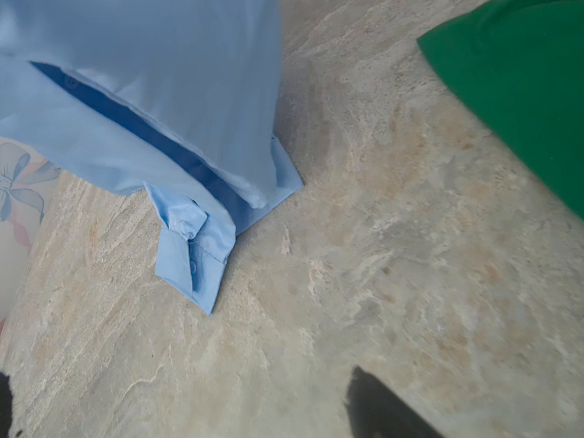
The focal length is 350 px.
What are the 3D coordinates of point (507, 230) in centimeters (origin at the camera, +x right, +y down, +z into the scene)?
(12.0, 0.5, 26.1)

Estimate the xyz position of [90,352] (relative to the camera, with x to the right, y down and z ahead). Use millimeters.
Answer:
(-254, 163, 412)

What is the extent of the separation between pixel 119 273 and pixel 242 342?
202mm

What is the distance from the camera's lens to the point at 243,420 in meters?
0.303

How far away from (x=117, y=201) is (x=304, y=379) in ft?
1.097

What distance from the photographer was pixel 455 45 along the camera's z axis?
28.9cm

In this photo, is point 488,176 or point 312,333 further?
point 312,333

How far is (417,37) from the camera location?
316mm

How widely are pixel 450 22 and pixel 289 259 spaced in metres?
0.203

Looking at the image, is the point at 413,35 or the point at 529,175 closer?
the point at 529,175

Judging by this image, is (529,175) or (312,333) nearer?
(529,175)

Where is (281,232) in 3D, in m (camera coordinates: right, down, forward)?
(-0.013, 0.011, 0.329)

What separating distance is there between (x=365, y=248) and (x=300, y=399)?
11.5cm

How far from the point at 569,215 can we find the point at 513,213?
2.2cm

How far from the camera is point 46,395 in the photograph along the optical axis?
43.3cm

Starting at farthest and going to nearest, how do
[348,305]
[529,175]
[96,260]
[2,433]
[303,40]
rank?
[96,260] > [303,40] > [348,305] > [529,175] > [2,433]

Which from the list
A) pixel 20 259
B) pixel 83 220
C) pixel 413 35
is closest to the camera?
pixel 413 35

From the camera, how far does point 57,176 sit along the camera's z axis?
2.064 ft

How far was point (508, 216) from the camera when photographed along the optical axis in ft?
0.860

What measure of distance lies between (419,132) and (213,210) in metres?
0.162

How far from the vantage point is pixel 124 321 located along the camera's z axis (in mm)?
396

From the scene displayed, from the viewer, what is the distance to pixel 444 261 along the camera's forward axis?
0.888 feet

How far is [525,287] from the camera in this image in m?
0.251
